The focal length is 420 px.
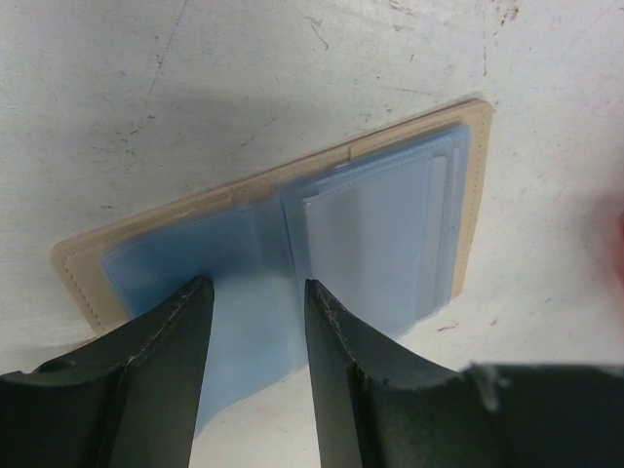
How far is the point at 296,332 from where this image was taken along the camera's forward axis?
0.183 m

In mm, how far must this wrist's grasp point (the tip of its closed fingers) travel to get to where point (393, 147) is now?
69

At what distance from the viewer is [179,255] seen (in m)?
0.138

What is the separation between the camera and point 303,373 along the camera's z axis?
210 millimetres

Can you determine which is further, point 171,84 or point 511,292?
point 511,292

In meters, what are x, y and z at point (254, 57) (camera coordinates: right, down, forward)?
(-0.016, -0.050, 0.118)

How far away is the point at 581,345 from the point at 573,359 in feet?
0.056

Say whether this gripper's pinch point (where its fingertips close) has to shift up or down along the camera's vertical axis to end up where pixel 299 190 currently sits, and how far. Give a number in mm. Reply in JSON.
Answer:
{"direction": "up", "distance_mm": 33}

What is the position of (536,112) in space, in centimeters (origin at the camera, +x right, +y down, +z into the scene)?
(9.1, -5.0, 18.2)

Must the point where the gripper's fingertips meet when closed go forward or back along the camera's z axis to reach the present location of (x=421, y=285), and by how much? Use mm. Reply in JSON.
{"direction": "forward", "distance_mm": 47}

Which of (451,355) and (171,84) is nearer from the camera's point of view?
(171,84)

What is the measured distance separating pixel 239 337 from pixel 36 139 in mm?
102

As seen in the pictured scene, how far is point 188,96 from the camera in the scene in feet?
0.376

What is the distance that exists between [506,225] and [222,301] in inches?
5.73

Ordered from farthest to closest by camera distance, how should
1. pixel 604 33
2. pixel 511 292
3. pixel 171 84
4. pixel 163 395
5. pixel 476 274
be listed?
1. pixel 511 292
2. pixel 476 274
3. pixel 604 33
4. pixel 171 84
5. pixel 163 395

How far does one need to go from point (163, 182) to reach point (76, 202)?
2.5cm

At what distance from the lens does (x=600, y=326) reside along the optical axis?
1.143 ft

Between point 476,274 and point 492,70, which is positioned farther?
point 476,274

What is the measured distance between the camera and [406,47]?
0.138 meters

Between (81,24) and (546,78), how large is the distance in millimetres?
166

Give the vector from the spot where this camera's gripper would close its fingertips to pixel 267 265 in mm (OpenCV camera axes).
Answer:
(4, -7, 8)

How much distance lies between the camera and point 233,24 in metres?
0.111

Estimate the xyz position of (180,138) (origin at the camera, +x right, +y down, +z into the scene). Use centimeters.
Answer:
(-3.8, -2.8, 12.0)

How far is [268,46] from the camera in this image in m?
0.118

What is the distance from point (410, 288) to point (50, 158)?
0.489 feet

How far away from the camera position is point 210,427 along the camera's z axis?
201mm

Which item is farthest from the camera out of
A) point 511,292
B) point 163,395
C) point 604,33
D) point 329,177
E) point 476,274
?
point 511,292
